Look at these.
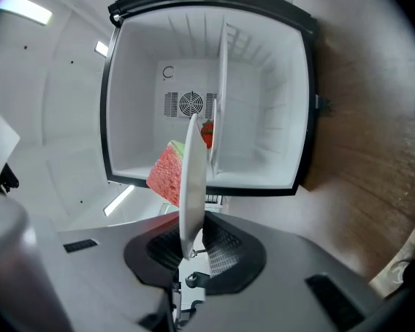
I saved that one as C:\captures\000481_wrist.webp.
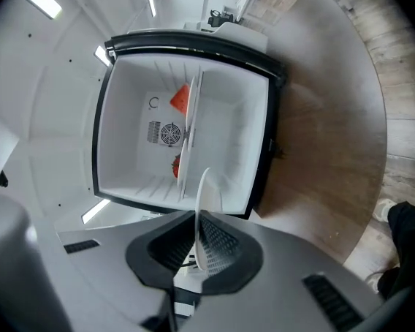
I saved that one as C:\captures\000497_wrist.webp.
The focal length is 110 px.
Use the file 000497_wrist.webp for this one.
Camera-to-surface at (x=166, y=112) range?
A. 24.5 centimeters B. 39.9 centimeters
B.
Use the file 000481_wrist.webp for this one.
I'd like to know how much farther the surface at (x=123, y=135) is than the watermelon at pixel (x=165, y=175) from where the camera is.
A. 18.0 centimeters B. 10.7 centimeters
B.
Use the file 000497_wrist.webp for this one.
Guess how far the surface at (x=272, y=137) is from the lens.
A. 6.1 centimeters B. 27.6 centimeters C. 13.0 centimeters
B.
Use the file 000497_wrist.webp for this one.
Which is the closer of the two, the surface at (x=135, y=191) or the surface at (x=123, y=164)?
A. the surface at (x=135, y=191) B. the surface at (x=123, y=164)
A.
